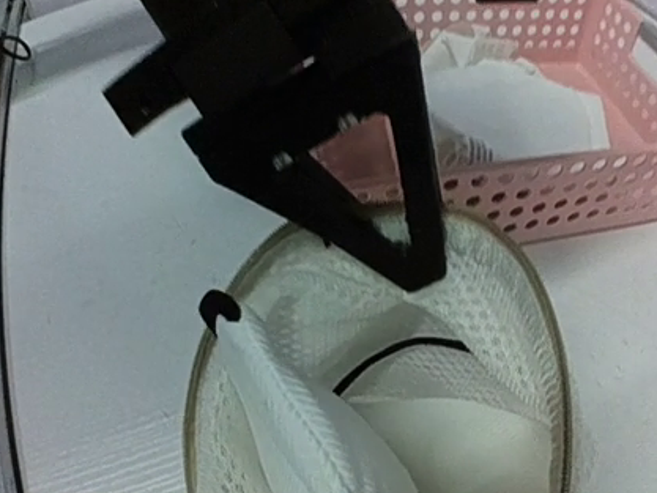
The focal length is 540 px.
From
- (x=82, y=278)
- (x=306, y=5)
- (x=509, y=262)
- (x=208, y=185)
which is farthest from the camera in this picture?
(x=208, y=185)

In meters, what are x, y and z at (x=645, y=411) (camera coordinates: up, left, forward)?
(-0.089, -0.172, 0.250)

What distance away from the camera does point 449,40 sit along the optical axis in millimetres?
395

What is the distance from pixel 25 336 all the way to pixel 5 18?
0.46 m

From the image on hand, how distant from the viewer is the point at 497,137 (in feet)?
1.03

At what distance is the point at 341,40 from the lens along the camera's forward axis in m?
0.11

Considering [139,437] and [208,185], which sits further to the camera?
[208,185]

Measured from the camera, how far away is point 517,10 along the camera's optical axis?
0.40 meters

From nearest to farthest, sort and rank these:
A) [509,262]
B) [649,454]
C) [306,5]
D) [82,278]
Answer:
1. [306,5]
2. [509,262]
3. [649,454]
4. [82,278]

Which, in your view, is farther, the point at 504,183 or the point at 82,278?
the point at 82,278

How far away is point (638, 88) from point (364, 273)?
33.7 cm

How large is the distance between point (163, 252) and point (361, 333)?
19.0 centimetres

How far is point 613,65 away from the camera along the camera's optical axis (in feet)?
1.30

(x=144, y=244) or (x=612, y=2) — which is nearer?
(x=144, y=244)

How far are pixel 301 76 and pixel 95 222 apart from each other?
10.45 inches

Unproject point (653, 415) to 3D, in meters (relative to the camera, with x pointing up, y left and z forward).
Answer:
(-0.091, -0.176, 0.247)

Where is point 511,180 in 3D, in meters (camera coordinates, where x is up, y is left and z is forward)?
(0.034, -0.093, 0.265)

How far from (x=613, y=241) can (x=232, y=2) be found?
0.31 meters

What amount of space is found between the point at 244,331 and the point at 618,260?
27.0 cm

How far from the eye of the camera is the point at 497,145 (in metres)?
0.31

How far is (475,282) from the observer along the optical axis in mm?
171

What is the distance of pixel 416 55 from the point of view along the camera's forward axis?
0.417 ft

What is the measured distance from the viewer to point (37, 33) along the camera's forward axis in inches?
20.98
